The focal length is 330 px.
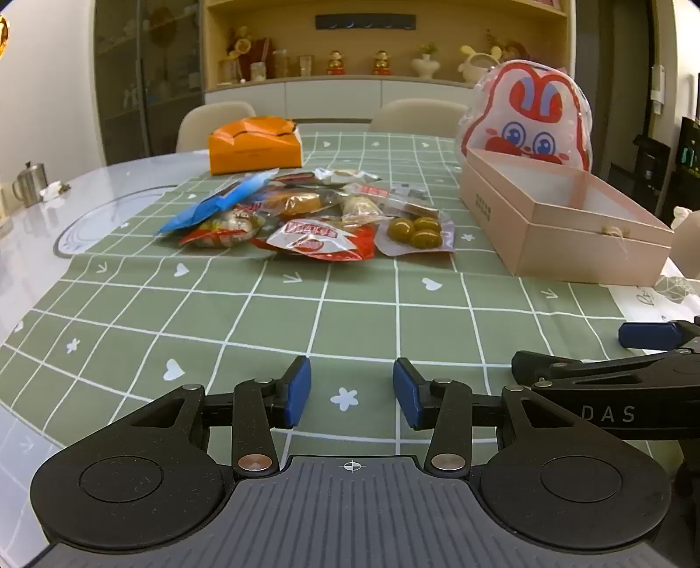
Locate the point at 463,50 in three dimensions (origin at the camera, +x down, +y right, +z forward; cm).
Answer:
(-106.5, 50.1, 111.5)

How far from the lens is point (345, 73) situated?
1337 mm

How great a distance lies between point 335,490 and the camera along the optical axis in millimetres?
53

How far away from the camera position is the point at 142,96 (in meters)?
1.256

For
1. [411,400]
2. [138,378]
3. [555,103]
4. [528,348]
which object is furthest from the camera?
[555,103]

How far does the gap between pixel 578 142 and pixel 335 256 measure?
0.412 m

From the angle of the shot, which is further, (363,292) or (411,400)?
(363,292)

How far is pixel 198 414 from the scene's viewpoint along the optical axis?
7.4 centimetres

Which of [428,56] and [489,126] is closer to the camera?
[489,126]

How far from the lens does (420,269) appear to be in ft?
0.820

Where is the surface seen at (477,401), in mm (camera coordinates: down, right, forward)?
(34, 38, 90)

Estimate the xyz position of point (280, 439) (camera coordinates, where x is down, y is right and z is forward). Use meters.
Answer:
(0.069, -0.032, 0.136)

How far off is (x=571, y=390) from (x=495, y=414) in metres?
0.039

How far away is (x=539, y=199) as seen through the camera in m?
0.392

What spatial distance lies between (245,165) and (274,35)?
1.351m

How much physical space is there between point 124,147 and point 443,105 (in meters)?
1.704

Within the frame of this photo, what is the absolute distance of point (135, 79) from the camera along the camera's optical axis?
1.207 meters

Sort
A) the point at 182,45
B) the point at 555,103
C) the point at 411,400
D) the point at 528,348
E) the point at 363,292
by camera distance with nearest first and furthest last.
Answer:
the point at 411,400 < the point at 528,348 < the point at 363,292 < the point at 555,103 < the point at 182,45

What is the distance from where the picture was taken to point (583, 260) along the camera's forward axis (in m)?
0.230

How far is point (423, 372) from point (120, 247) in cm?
32.1

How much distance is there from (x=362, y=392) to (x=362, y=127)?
132.7 centimetres
